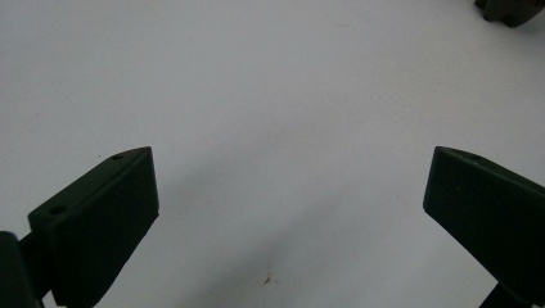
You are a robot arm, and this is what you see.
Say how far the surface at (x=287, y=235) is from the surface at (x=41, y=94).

About 18.8 cm.

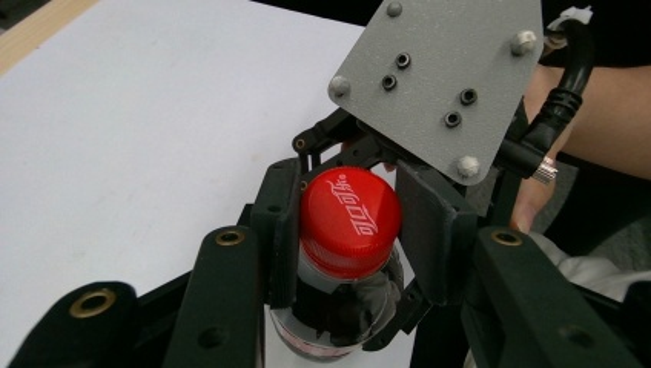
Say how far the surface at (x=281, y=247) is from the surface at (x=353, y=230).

About 2.3 cm.

